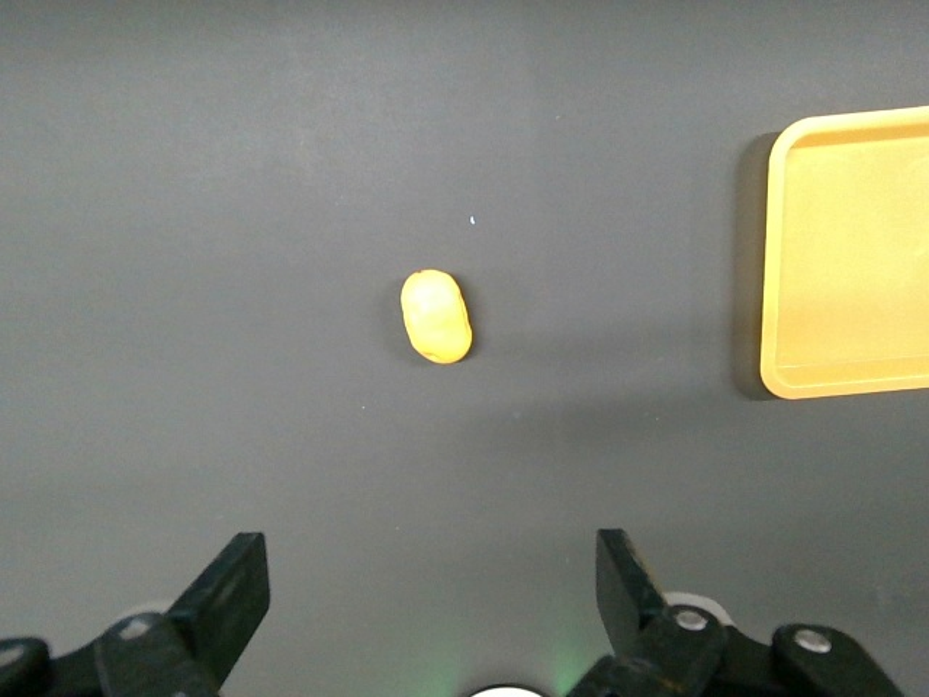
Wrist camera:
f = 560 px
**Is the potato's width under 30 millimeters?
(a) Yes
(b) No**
b

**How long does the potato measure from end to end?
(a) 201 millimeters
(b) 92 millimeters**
b

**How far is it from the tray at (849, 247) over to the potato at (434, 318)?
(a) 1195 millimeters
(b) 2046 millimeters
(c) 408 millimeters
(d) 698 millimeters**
c

